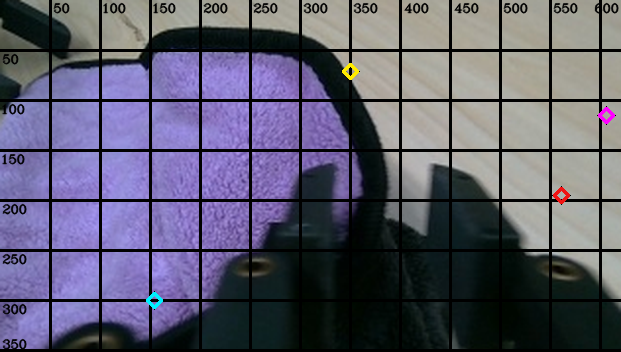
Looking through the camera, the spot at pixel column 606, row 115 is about 20 centimeters away.
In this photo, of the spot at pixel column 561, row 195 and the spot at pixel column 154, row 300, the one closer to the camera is the spot at pixel column 154, row 300.
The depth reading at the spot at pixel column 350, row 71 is 25 centimeters.
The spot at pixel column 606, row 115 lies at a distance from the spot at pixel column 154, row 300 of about 22 centimeters.
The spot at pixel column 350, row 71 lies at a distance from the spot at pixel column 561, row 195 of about 13 centimeters.
